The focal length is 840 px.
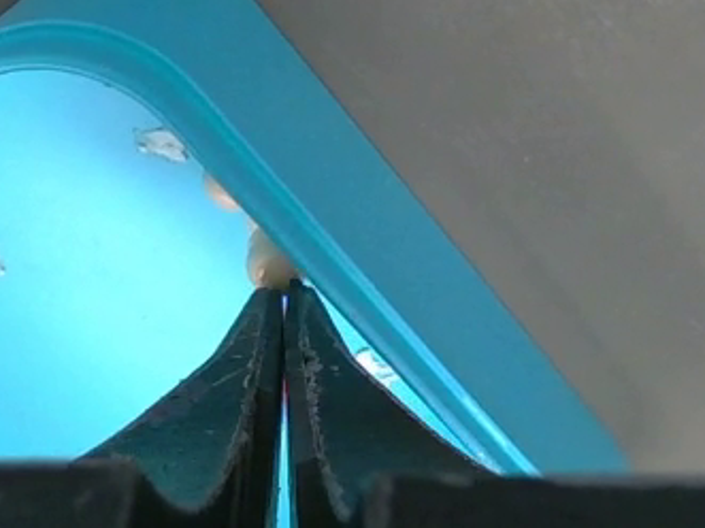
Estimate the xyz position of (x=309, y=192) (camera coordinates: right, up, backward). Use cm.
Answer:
(-0.7, 1.1, -12.9)

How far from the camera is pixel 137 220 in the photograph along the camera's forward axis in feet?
0.565

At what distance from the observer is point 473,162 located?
16.9 centimetres

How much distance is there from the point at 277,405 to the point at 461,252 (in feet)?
0.283

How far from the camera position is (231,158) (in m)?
0.115

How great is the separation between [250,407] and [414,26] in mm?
88

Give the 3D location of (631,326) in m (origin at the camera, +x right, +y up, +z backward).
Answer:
(0.062, -0.014, -0.192)

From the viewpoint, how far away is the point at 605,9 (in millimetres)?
152

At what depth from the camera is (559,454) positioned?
0.573 ft

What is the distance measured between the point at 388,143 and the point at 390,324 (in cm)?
4.6

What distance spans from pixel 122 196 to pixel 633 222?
10.6 centimetres

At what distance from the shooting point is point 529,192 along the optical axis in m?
0.173

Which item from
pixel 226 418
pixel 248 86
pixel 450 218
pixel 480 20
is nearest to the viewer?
pixel 226 418

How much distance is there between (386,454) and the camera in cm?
8.1

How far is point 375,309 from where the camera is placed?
133 mm

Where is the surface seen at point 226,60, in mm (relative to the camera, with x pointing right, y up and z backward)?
(-19, 31, -124)

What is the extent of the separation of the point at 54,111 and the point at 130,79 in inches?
2.36

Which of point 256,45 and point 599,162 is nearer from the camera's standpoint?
point 256,45

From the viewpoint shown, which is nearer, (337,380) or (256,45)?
(337,380)

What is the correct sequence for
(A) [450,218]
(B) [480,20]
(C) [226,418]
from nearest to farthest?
(C) [226,418]
(B) [480,20]
(A) [450,218]

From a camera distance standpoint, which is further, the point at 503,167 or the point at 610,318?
the point at 610,318

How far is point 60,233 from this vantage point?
17.4 cm
